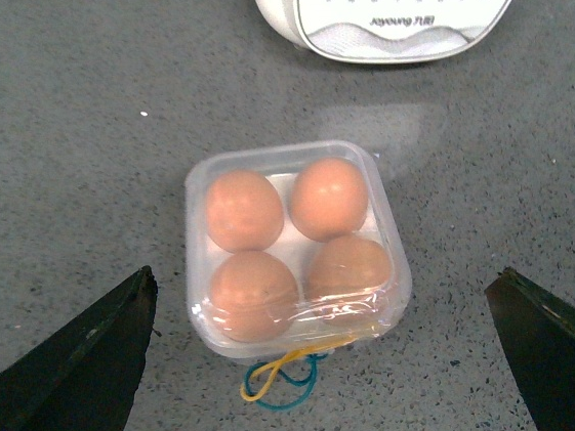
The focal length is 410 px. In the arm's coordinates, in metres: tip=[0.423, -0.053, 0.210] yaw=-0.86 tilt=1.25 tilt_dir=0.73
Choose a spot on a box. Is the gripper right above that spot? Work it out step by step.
Box: at (296, 247)
Spot straight below the gripper: (308, 416)
Offset right in the picture ≈ -0.006 m
Offset up in the picture ≈ 0.059 m
Picture right, in the arm's axes = (cos(yaw), sin(yaw)) = (cos(-0.86), sin(-0.86)) = (0.652, -0.758)
Picture up, in the arm's axes = (-sin(yaw), cos(yaw)) = (0.758, 0.652)
Move = offset right × picture right + offset up × picture up = -0.006 × (0.652, -0.758) + 0.059 × (0.758, 0.652) = (0.041, 0.043) m
Target = tip + move = (0.423, -0.053) + (0.041, 0.043) = (0.464, -0.010) m
Distance to move = √(0.041² + 0.043²) = 0.059 m
Lined up (within 0.02 m)? 0.059 ≥ 0.02, so no
